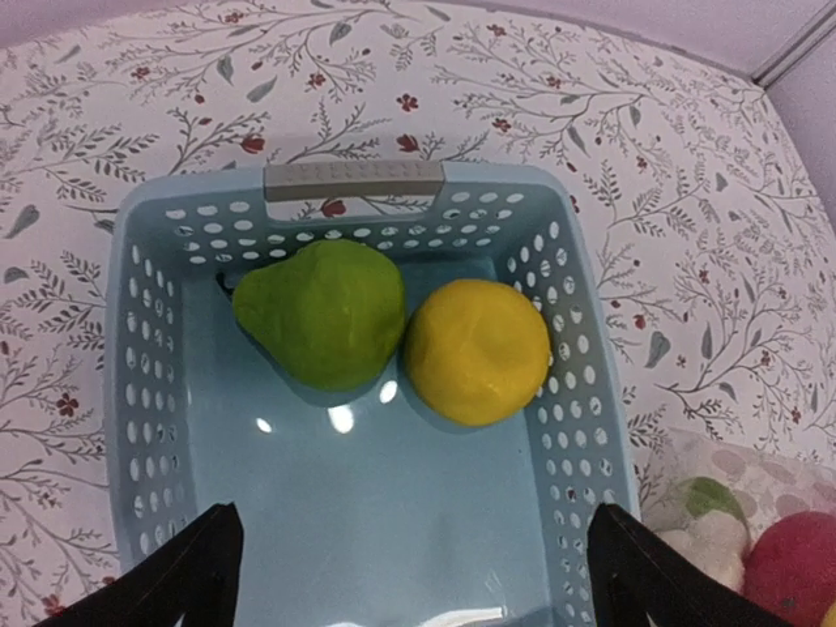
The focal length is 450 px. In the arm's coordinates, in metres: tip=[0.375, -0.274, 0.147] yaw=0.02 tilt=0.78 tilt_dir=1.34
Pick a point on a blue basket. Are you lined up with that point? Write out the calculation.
Blue basket: pixel (387, 515)
Spot straight below the gripper: (354, 483)
Offset right in the picture ≈ 0.018 m
Offset up in the picture ≈ -0.017 m
Picture right, in the arm's axes = (cos(yaw), sin(yaw)) = (cos(0.02), sin(0.02)) = (1.000, 0.020)
Picture up, in the arm's axes = (-sin(yaw), cos(yaw)) = (-0.020, 1.000)
Move = offset right × picture right + offset up × picture up = 0.018 × (1.000, 0.020) + (-0.017) × (-0.020, 1.000) = (0.018, -0.017) m
Target = tip + move = (0.375, -0.274) + (0.018, -0.017) = (0.393, -0.291) m
Distance to move = √(0.018² + (-0.017)²) = 0.025 m
Lined up (within 0.02 m)? 0.025 ≥ 0.02, so no
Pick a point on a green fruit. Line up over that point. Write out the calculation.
Green fruit: pixel (327, 310)
Spot straight below the gripper: (354, 483)
Offset right in the picture ≈ -0.019 m
Offset up in the picture ≈ 0.076 m
Picture right, in the arm's axes = (cos(yaw), sin(yaw)) = (cos(0.02), sin(0.02)) = (1.000, 0.020)
Picture up, in the arm's axes = (-sin(yaw), cos(yaw)) = (-0.020, 1.000)
Move = offset right × picture right + offset up × picture up = -0.019 × (1.000, 0.020) + 0.076 × (-0.020, 1.000) = (-0.021, 0.076) m
Target = tip + move = (0.375, -0.274) + (-0.021, 0.076) = (0.354, -0.198) m
Distance to move = √((-0.021)² + 0.076²) = 0.079 m
Lined up before moving (within 0.02 m)? 0.079 ≥ 0.02, so no
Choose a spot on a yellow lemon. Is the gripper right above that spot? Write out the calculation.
Yellow lemon: pixel (477, 338)
Spot straight below the gripper: (354, 483)
Offset right in the picture ≈ 0.049 m
Offset up in the picture ≈ 0.069 m
Picture right, in the arm's axes = (cos(yaw), sin(yaw)) = (cos(0.02), sin(0.02)) = (1.000, 0.020)
Picture up, in the arm's axes = (-sin(yaw), cos(yaw)) = (-0.020, 1.000)
Move = offset right × picture right + offset up × picture up = 0.049 × (1.000, 0.020) + 0.069 × (-0.020, 1.000) = (0.048, 0.070) m
Target = tip + move = (0.375, -0.274) + (0.048, 0.070) = (0.423, -0.204) m
Distance to move = √(0.048² + 0.070²) = 0.085 m
Lined up (within 0.02 m)? 0.085 ≥ 0.02, so no
